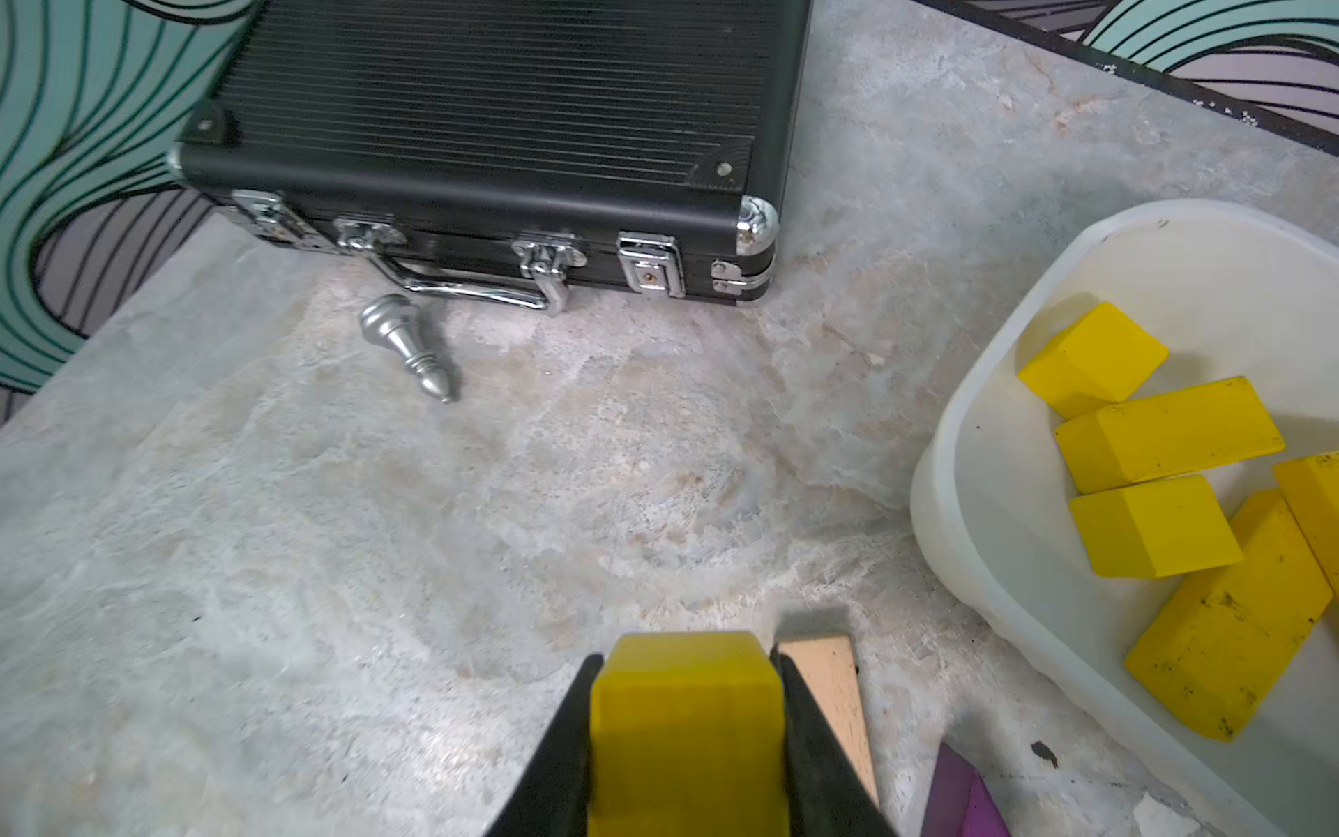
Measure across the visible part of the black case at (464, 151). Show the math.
True span ~ 28.9 cm
Edge pixels: (171, 151), (788, 151)
Span in pixels = 788 - 171 = 617 px
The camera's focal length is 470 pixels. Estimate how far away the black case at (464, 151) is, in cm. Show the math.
Distance from the camera = focal length * true span / span in pixels = 470 * 28.9 / 617 = 22.0 cm
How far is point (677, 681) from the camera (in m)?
0.07
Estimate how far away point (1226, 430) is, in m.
0.17
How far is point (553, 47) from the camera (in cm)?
22.2
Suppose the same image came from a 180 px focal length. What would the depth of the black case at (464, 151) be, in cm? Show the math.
Distance from the camera = focal length * true span / span in pixels = 180 * 28.9 / 617 = 8.4 cm
